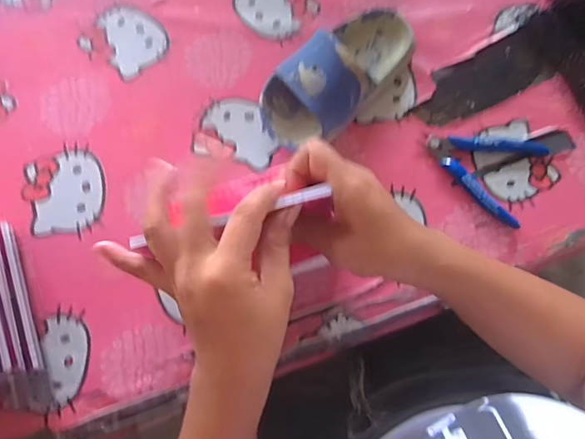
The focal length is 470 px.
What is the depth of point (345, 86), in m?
0.41
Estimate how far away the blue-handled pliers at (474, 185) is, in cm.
45.0
